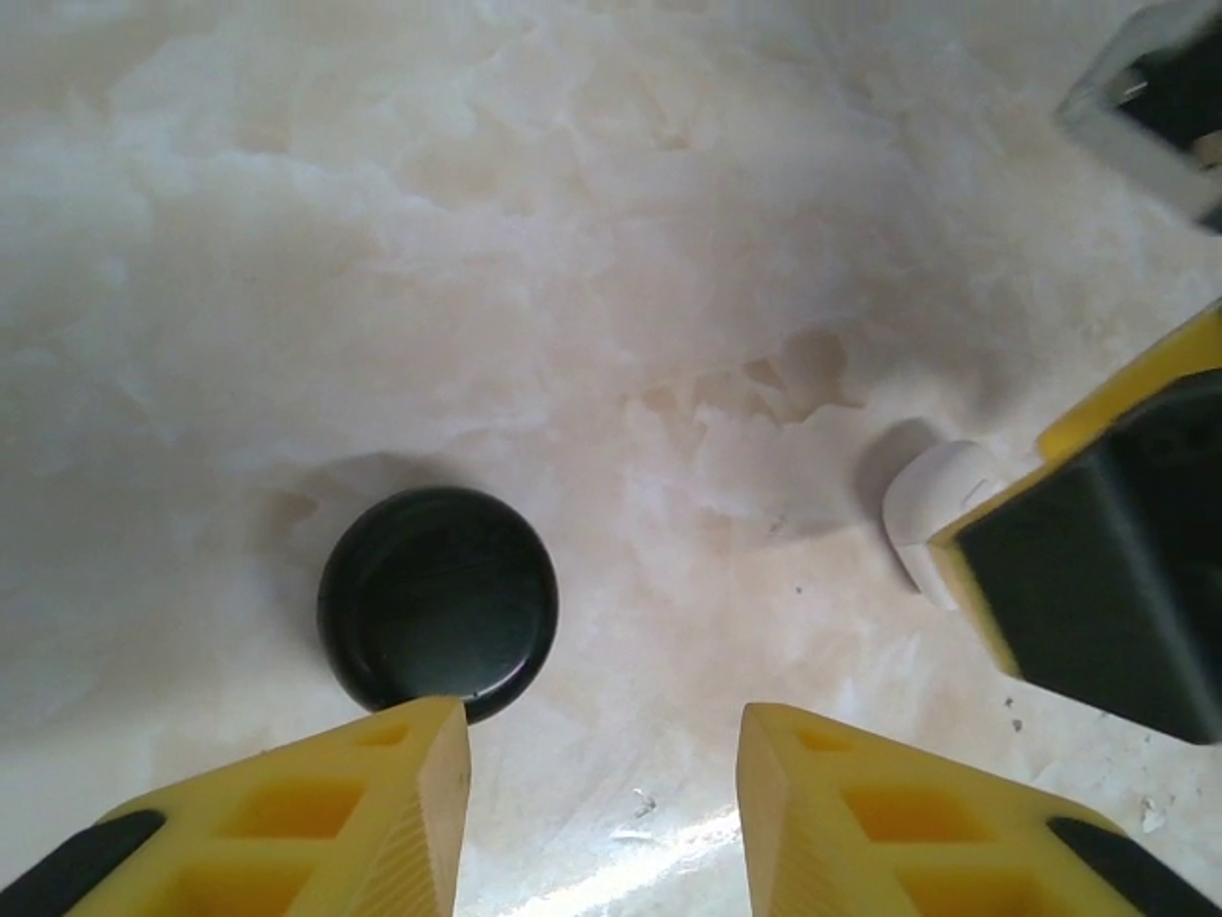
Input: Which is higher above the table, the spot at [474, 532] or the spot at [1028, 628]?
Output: the spot at [1028, 628]
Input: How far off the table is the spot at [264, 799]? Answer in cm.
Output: 8.9 cm
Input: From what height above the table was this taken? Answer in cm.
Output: 16.7 cm
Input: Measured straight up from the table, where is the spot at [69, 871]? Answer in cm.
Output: 9.6 cm
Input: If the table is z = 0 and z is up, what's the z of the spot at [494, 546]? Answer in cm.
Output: 1.8 cm
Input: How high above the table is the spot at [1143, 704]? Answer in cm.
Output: 8.2 cm
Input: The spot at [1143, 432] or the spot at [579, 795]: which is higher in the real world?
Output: the spot at [1143, 432]
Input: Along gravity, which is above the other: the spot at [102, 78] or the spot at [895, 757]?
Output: the spot at [895, 757]
